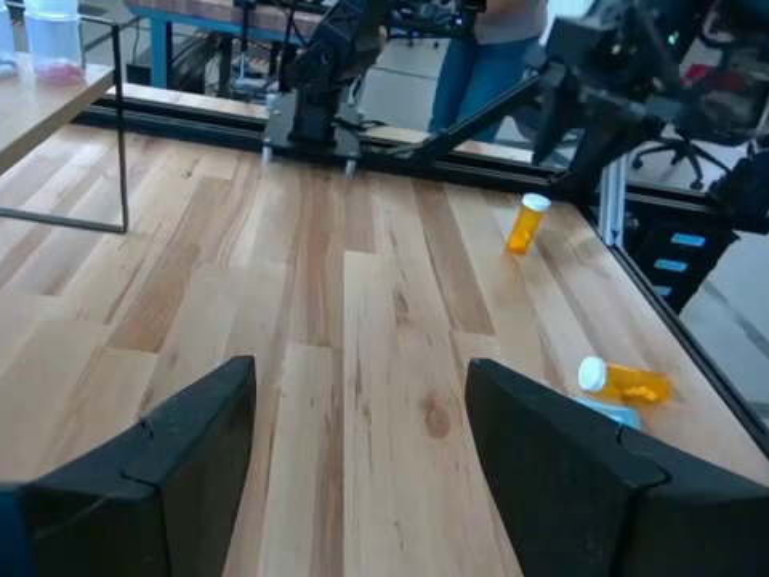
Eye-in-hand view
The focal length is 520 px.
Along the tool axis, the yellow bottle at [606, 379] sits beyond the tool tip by 246 millimetres.
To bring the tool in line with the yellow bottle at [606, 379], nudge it right.
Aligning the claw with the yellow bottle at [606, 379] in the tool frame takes 201 millimetres to the right and 137 millimetres down.
